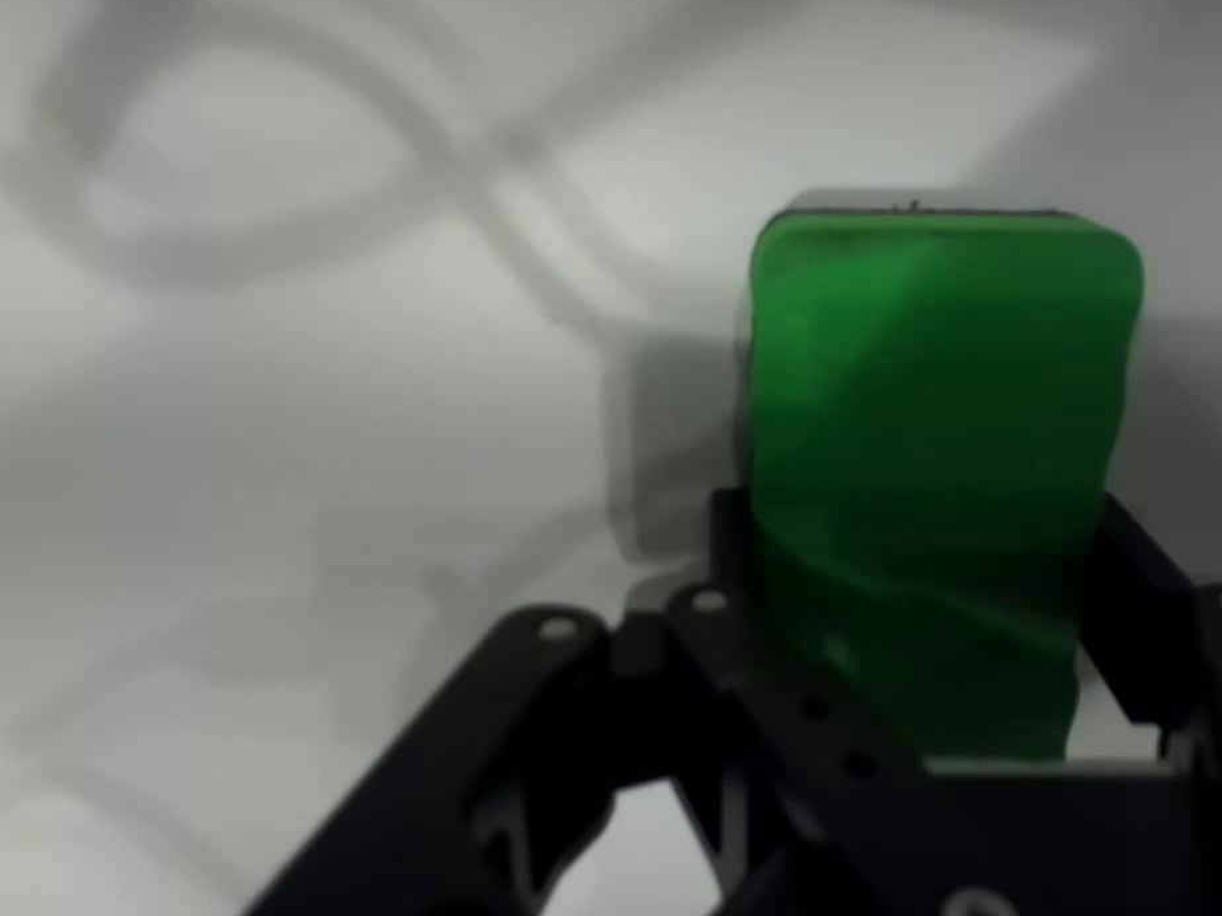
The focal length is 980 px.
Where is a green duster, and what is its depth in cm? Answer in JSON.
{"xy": [942, 398], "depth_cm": 13.9}
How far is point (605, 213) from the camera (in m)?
0.149
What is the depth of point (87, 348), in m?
0.156
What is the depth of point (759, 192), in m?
0.149
